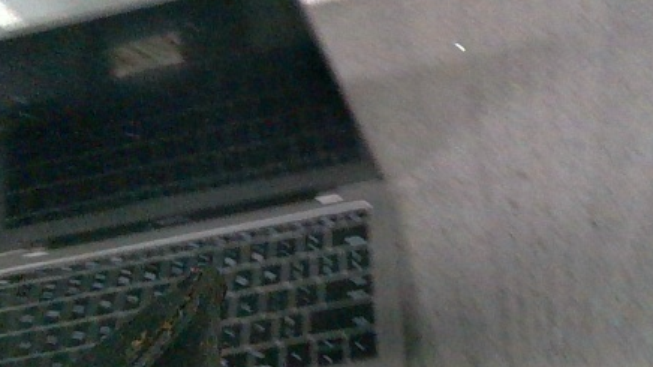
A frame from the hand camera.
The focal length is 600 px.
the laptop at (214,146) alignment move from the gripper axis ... 117 mm left; 100 mm down
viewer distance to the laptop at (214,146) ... 342 mm
